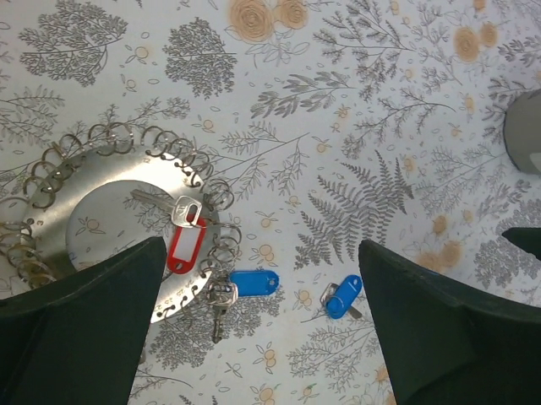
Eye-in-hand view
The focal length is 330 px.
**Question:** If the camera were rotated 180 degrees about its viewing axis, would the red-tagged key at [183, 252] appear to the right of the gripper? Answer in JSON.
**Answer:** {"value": "yes"}

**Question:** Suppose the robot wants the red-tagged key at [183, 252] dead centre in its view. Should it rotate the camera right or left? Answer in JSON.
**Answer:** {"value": "left"}

